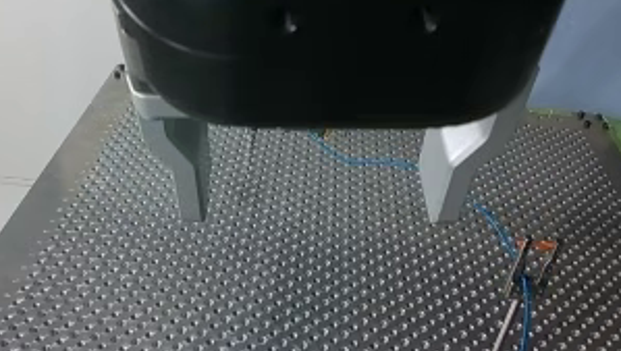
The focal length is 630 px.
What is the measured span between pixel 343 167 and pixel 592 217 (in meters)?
0.327

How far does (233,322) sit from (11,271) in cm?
24.6

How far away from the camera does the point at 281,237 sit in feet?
2.447

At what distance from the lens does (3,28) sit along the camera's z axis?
1563mm

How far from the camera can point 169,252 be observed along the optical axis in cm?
70.5

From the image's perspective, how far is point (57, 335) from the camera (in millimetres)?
595

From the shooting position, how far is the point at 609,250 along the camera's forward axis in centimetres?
79.1

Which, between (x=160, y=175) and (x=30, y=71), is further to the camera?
(x=30, y=71)

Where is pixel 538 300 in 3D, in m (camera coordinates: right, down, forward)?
(0.248, 0.136, 0.707)

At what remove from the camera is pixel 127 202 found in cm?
76.8

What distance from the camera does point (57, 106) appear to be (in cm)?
168.9

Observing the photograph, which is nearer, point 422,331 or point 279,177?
point 422,331

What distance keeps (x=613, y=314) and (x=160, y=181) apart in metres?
0.548

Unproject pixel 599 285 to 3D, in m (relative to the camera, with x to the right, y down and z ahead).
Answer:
(0.325, 0.124, 0.737)

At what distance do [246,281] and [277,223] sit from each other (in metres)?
0.106

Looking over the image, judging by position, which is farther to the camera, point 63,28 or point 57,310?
point 63,28

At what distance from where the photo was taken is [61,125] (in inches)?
67.86
